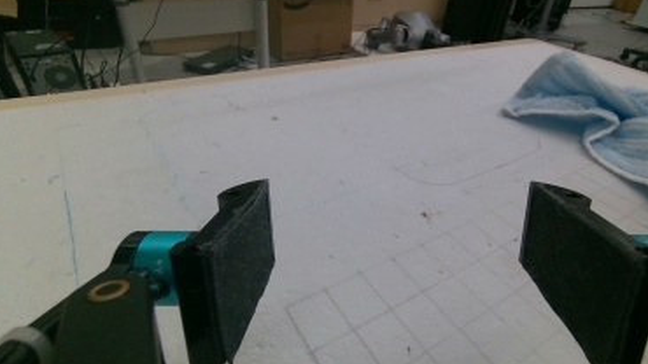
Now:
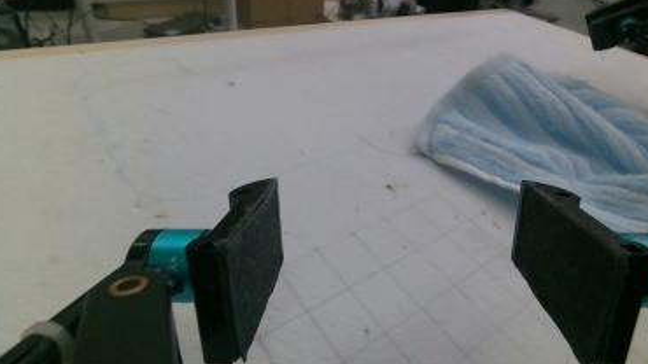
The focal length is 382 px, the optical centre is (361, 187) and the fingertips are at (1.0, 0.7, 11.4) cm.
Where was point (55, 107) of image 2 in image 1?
[124, 142]
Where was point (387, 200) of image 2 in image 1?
[423, 227]
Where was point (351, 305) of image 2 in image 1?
[393, 325]
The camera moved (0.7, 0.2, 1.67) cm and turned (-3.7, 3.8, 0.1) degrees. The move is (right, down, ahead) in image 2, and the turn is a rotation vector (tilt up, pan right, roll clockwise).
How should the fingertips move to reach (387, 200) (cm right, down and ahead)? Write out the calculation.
Match in image 1: (423, 227)
Lens distortion: small
Without the rotation = (423, 227) rotated by (3.7, -3.8, -0.1) degrees = (397, 202)
Parallax in x = 397 - 387 = 10 px
Pixels from centre = 397 - 361 = 36 px
Depth = (focal length * move right - pixels from centre * move ahead) / parallax = (382 * 0.7 - 36 * 1.67) / 10 = (267.4 - 60.12) / 10 = 207.28 / 10 = 20.7 cm
Right of the camera = (x - centre x) * depth / focal length = (387 - 361) * 20.7 / 382 = 1.4 cm
Down from the camera = (y - centre y) * depth / focal length = (200 - 187) * 20.7 / 382 = 0.7 cm
Offset = (right, down, depth) - fingertips = (1.4, 0.7, 20.7) - (1.0, 0.7, 11.4) = (0.4, 0.0, 9.3) cm
If I closed now, would that point be between the fingertips? no
